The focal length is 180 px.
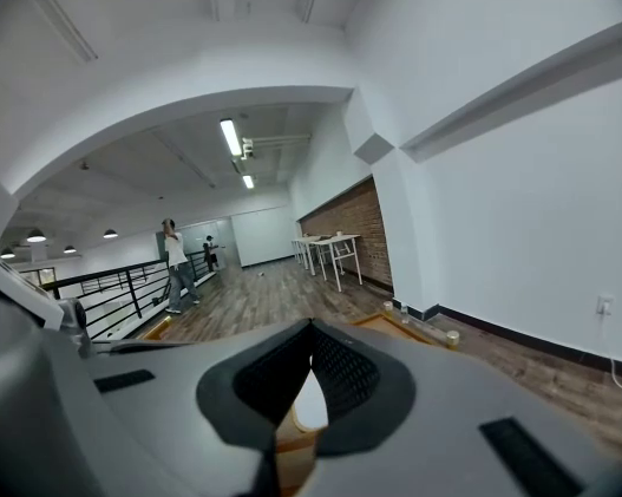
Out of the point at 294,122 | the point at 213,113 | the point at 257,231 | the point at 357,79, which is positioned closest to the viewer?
the point at 357,79

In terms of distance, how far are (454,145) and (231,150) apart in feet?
11.692

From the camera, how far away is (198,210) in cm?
515.0

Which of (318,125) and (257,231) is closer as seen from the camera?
(318,125)

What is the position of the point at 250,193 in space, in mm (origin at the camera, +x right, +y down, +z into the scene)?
(-2012, -1828, 5592)

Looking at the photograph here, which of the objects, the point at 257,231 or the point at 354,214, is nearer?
the point at 354,214

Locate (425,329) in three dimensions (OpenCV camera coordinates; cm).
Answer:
(91.0, 66.6, 123.6)

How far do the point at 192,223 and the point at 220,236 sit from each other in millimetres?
984

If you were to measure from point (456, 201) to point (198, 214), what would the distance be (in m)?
6.273

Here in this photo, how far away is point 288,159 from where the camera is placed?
4.587 m

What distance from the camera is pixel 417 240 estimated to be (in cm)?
127.9

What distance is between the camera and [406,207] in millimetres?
1298

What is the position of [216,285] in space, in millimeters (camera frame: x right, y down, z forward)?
(-2589, 1034, 4579)

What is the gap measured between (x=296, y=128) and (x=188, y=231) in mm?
4695

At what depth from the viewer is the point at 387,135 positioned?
3.925 feet

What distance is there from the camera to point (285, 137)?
2952mm

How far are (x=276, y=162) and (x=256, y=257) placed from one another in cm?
308.8

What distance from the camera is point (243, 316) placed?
2.293 m

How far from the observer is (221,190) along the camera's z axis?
5307 mm

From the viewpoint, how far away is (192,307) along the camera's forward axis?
295.9 cm

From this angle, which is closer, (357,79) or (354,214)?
(357,79)

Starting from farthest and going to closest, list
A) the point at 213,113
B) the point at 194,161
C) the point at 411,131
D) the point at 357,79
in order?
the point at 194,161, the point at 213,113, the point at 357,79, the point at 411,131

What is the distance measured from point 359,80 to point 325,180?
1851 millimetres
